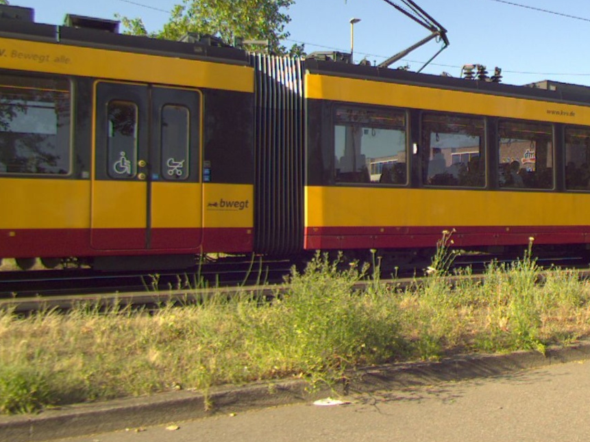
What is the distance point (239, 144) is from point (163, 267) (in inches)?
82.9

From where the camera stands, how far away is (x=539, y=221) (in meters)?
13.1

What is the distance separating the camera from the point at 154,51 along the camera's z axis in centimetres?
1028

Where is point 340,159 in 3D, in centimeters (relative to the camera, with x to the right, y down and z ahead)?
(78, -102, 1146)

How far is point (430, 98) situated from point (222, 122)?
3.98 meters

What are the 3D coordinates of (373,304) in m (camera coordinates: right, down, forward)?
(0.67, 0.68, 5.72)

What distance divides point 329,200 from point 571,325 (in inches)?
220

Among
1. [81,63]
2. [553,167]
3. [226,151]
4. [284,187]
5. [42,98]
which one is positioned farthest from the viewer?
[553,167]

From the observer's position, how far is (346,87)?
11472 mm

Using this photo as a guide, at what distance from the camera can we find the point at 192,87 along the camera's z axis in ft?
34.2

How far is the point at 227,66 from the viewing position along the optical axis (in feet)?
35.1

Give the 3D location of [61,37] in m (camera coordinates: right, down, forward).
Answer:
(-3.19, -2.46, 9.92)

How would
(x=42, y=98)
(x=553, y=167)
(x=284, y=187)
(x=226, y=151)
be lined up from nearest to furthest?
1. (x=284, y=187)
2. (x=42, y=98)
3. (x=226, y=151)
4. (x=553, y=167)

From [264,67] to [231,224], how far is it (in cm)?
248

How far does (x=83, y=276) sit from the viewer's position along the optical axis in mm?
12037

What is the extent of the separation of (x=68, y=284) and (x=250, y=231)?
3257 mm

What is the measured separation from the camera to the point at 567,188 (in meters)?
13.4

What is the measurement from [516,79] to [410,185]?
3679 mm

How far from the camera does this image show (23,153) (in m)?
9.67

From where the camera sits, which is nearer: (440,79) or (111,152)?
(111,152)

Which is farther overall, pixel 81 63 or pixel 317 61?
pixel 317 61

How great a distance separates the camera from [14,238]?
967 cm
